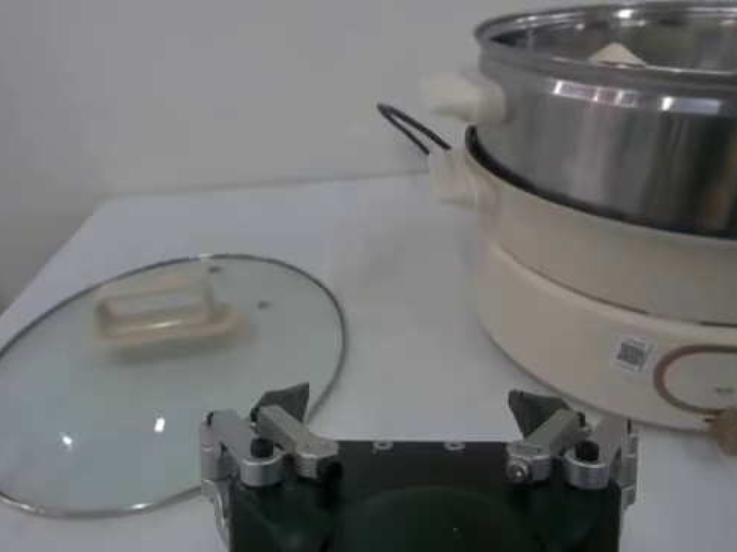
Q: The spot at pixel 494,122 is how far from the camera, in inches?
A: Approx. 11.8 in
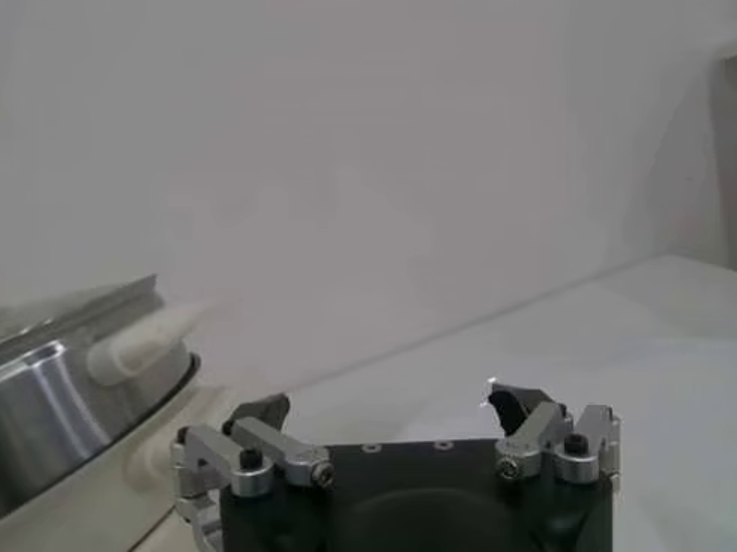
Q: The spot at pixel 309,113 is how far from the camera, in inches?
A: Approx. 22.9 in
